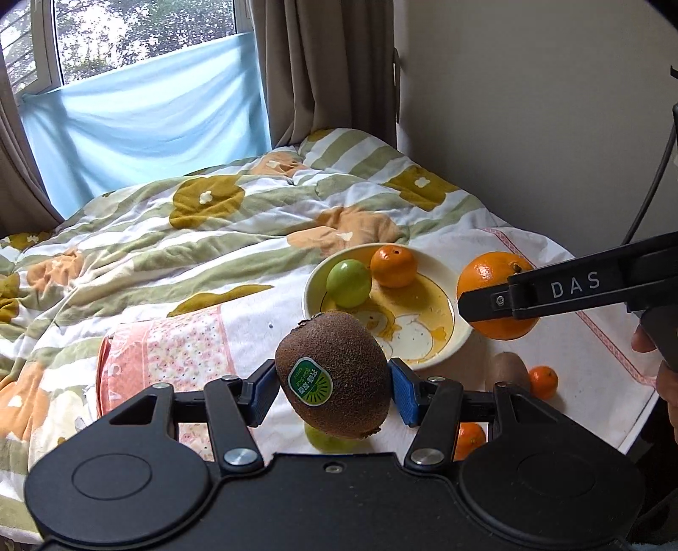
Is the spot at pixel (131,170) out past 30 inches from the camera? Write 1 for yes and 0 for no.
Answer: 1
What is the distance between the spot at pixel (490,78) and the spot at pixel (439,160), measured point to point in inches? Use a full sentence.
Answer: A straight line from the spot at pixel (490,78) to the spot at pixel (439,160) would be 18.5 inches long.
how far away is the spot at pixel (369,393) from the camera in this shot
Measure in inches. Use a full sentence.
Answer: The scene depth at the spot at pixel (369,393) is 4.9 inches.
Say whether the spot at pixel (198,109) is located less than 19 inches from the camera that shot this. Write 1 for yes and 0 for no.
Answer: 0
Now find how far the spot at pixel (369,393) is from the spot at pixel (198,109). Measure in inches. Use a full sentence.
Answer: A string stretched from the spot at pixel (198,109) to the spot at pixel (369,393) would measure 59.6 inches.
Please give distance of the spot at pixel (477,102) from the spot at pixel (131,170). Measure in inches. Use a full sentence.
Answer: Going straight from the spot at pixel (477,102) to the spot at pixel (131,170) covers 59.2 inches.
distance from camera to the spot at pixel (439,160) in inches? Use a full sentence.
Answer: The distance between the lens and the spot at pixel (439,160) is 48.7 inches.
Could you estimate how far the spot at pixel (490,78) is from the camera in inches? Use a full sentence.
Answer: Looking through the camera, the spot at pixel (490,78) is about 31.5 inches away.
